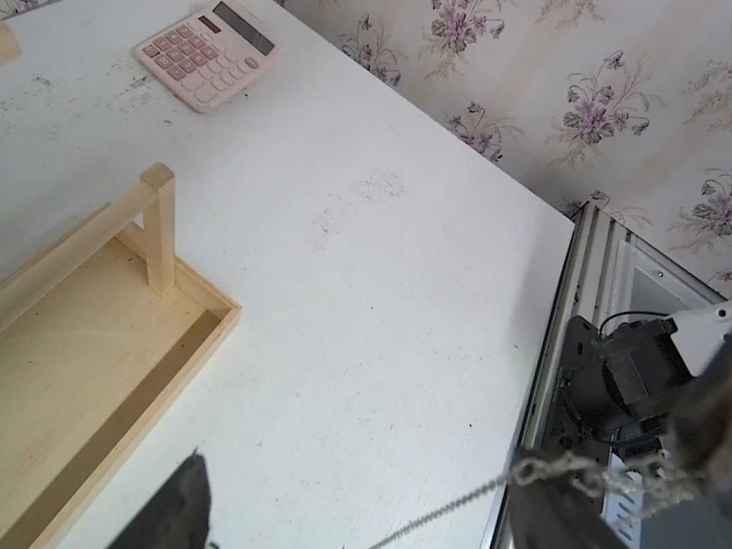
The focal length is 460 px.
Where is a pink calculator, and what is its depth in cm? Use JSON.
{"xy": [213, 53], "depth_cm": 58.2}
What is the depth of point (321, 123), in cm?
61.3
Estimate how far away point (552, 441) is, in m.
0.469
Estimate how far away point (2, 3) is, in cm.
54.8
